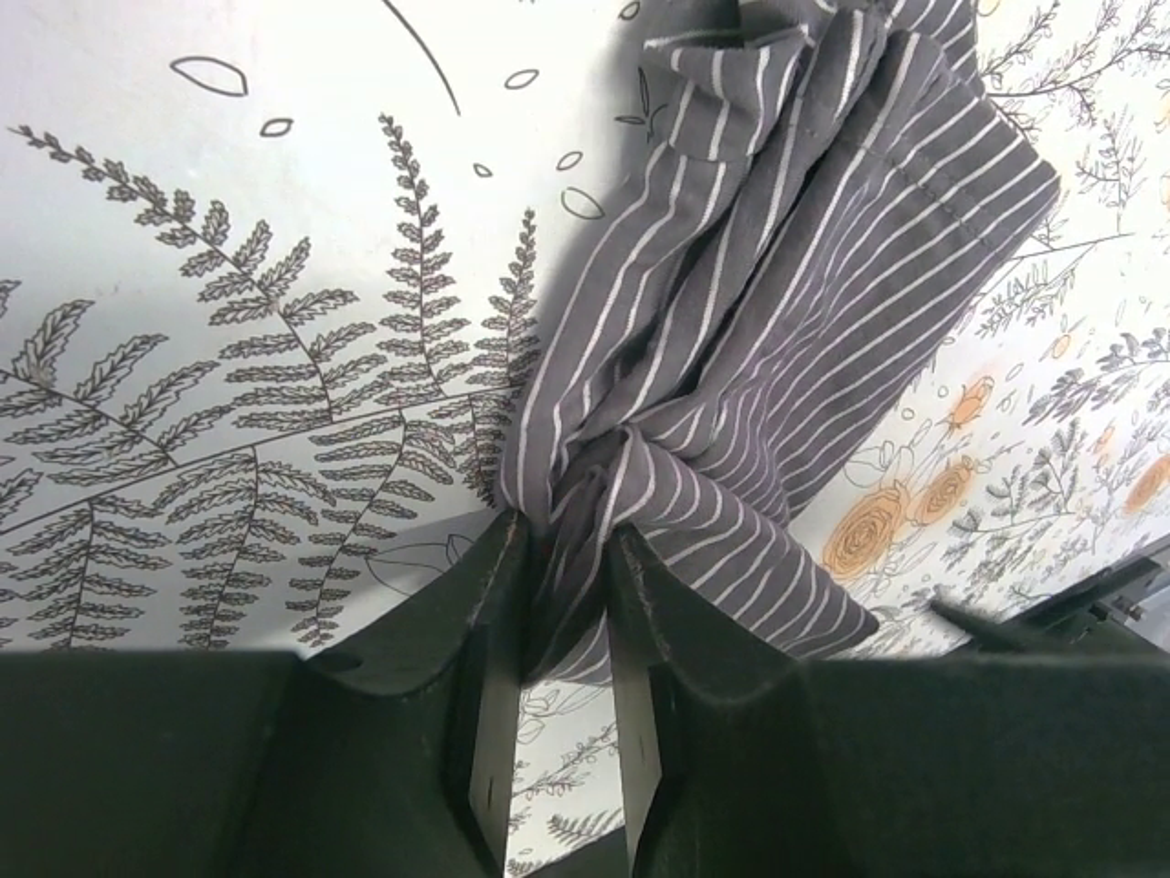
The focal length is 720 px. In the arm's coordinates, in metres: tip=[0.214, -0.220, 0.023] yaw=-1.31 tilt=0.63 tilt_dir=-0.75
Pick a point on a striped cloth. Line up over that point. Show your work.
Striped cloth: pixel (830, 192)
Spot straight below the gripper: (539, 506)
Error right in the picture ≈ 0.045 m
Error up in the picture ≈ 0.067 m
Picture right, in the arm's axes = (cos(yaw), sin(yaw)) = (cos(-1.31), sin(-1.31)) = (0.258, -0.966)
Picture up, in the arm's axes = (-sin(yaw), cos(yaw)) = (0.966, 0.258)
Move = error right × picture right + error up × picture up = 0.045 × (0.258, -0.966) + 0.067 × (0.966, 0.258) = (0.076, -0.026) m
Target = tip + move = (0.214, -0.220) + (0.076, -0.026) = (0.290, -0.246) m
Length of the move = √(0.076² + (-0.026)²) = 0.080 m
Lined up before the move (within 0.02 m)? 0.080 ≥ 0.02, so no
